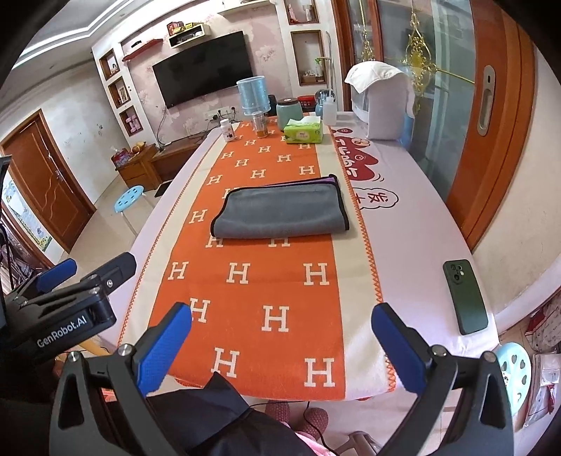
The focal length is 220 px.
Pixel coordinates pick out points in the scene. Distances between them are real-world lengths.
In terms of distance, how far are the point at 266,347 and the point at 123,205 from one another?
1620mm

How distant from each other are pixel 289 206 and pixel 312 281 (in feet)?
0.651

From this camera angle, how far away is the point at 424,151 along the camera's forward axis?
0.726 m

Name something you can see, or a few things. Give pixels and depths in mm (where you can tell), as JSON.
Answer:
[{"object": "white appliance", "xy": [382, 102], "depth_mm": 562}, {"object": "dark green phone", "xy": [465, 296]}]

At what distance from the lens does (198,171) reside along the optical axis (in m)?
0.742

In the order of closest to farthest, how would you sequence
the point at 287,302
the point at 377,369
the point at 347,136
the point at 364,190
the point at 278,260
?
the point at 377,369 → the point at 287,302 → the point at 278,260 → the point at 364,190 → the point at 347,136

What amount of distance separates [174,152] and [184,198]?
1.929m

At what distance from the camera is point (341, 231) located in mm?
440

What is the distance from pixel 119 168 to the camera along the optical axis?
2047 mm

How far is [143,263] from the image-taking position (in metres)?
0.477

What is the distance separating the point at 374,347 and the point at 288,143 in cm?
72.2

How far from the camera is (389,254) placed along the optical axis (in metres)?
0.385

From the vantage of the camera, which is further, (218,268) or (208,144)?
(208,144)

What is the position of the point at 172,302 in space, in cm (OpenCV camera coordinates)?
(-22.5, 12.6, 38.9)

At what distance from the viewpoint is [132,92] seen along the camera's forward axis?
1661 millimetres

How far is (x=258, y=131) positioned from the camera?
82.0 centimetres

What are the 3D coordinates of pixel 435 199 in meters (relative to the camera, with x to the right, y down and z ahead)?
(0.415, -0.113, 0.462)

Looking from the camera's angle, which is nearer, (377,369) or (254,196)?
(377,369)
